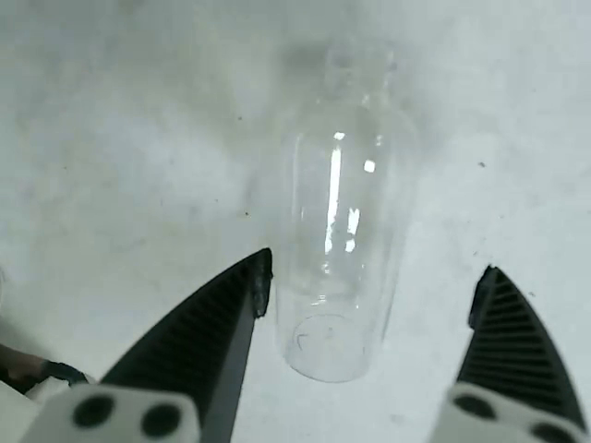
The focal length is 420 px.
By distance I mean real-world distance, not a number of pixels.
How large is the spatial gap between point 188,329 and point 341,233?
3.16 inches

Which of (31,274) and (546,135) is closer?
(546,135)

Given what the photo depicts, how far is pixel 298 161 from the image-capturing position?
0.497ft

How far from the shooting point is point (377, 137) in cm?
14.5

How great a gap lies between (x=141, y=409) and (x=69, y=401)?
13 millimetres

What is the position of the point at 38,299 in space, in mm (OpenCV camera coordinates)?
(-125, 36, 195)

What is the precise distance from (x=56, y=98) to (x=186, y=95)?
4.8 centimetres

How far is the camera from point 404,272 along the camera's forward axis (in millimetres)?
170

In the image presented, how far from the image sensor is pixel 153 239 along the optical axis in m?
0.173

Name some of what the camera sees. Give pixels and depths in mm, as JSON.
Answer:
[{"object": "bottle", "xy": [343, 240], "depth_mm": 166}]

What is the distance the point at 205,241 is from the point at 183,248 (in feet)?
0.035

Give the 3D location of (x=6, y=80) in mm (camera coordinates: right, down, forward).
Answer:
(-106, -50, 147)

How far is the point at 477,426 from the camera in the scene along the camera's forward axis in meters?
0.071

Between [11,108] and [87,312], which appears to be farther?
[87,312]

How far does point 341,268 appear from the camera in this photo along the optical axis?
6.78 inches

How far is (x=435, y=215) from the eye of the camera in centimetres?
15.7

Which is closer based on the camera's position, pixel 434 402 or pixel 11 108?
pixel 11 108

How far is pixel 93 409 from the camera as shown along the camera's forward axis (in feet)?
0.236
